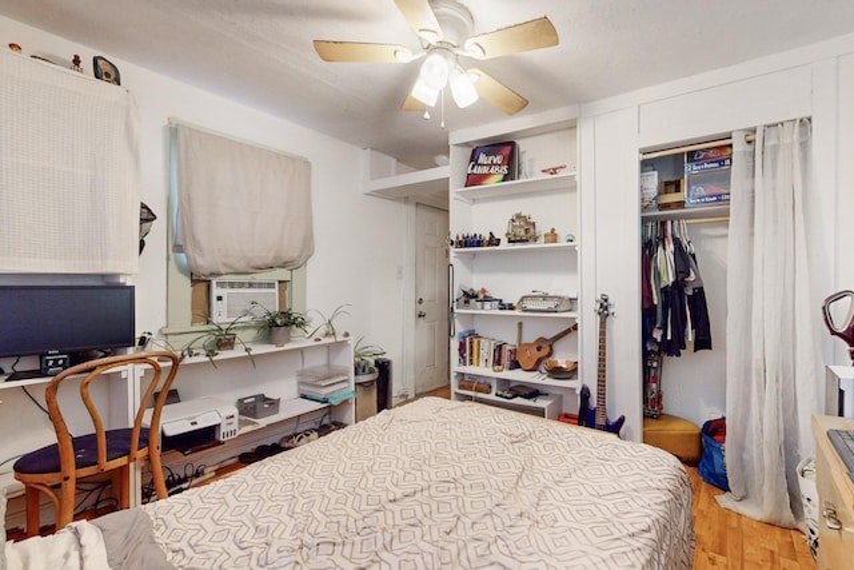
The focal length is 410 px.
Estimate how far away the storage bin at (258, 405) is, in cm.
266.2
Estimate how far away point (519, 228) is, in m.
3.137
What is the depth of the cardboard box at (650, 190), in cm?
274.0
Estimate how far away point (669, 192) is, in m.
2.719
